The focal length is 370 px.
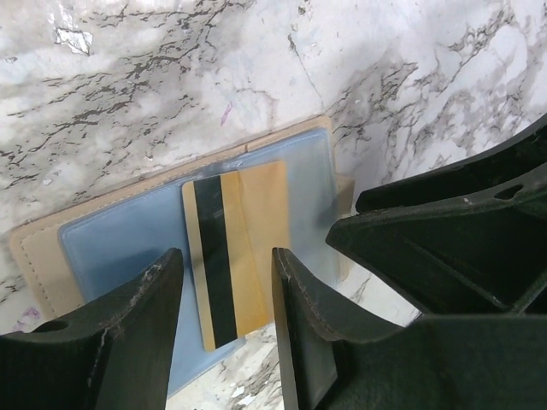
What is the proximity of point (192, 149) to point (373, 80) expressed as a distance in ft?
0.411

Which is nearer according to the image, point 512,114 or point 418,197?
point 418,197

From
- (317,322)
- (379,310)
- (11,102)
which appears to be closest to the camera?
(317,322)

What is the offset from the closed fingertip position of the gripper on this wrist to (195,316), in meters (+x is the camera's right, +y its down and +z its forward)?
(-0.018, 0.031, 0.020)

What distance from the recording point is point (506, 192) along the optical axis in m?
0.144

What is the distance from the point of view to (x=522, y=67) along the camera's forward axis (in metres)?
0.354

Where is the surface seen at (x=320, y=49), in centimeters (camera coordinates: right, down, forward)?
(2.4, -8.0, 19.3)

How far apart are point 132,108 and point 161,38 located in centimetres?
2.9

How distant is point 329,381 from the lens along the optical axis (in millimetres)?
61

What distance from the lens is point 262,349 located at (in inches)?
8.42

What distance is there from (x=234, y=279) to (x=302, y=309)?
0.308 ft

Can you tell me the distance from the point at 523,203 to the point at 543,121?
63 mm

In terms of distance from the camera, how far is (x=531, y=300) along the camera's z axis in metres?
0.150

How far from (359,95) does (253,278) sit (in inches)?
4.80

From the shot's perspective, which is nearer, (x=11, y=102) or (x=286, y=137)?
(x=11, y=102)

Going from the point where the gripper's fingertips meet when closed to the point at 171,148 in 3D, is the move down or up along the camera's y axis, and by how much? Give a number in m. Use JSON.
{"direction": "up", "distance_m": 0.044}

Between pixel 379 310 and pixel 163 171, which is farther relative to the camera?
pixel 379 310

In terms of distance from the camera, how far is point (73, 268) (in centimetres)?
13.5

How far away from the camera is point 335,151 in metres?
0.217

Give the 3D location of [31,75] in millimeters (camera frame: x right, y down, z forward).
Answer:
(-79, -42, 115)

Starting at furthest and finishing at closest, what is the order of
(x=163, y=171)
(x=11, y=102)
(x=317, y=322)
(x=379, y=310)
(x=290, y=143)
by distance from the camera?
(x=379, y=310) > (x=290, y=143) > (x=163, y=171) > (x=11, y=102) > (x=317, y=322)

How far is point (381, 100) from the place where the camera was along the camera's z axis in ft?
0.767

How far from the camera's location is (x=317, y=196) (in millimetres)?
210

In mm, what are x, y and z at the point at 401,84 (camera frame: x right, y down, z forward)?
(81, -77, 243)

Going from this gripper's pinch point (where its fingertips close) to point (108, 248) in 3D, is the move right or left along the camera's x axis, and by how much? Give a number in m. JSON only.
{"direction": "left", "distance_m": 0.047}

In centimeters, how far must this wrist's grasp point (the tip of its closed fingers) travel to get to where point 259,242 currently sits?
3.7

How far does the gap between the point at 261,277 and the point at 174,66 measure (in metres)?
0.106
